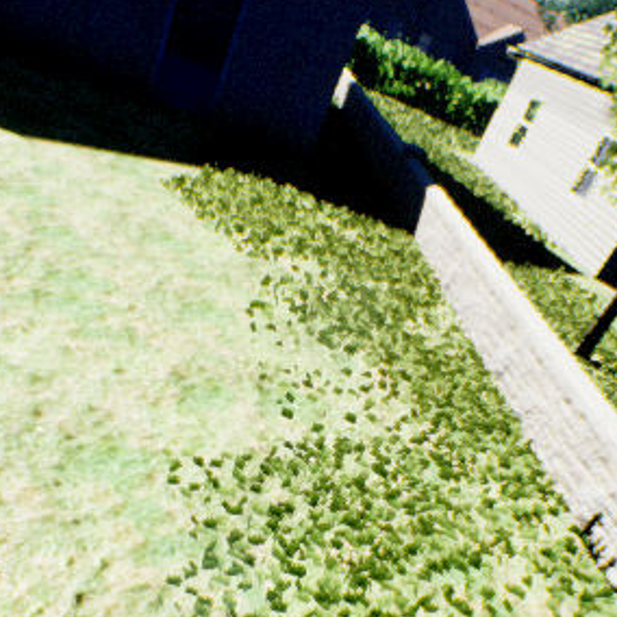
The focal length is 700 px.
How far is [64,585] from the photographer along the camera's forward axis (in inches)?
130

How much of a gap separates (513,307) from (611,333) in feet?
15.5

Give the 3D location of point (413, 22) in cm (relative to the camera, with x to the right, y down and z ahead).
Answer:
(781, -2064, 5758)

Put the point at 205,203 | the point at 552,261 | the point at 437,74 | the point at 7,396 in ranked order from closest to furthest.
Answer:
the point at 7,396, the point at 205,203, the point at 552,261, the point at 437,74

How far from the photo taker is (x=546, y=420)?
6848mm

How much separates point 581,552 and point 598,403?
148 cm

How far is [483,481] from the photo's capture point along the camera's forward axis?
5912 millimetres

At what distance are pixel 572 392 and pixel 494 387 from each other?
1321 mm

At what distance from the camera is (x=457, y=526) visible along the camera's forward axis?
513 cm

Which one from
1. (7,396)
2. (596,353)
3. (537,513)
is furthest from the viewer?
(596,353)

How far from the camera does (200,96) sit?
1574cm

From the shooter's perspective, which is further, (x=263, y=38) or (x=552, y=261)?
(x=552, y=261)

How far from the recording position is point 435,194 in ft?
40.1

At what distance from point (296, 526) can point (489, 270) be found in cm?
568

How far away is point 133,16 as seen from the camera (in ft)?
43.1

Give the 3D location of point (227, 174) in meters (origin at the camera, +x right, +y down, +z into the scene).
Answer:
(-1.24, -1.90, 11.02)

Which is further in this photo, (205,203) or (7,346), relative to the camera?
(205,203)

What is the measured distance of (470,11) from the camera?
5930cm

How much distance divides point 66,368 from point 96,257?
2065 millimetres

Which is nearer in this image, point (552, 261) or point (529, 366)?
point (529, 366)

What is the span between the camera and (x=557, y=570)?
5168 millimetres

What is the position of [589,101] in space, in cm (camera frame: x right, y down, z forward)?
(704, -496, 1903)

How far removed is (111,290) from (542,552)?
14.1 feet
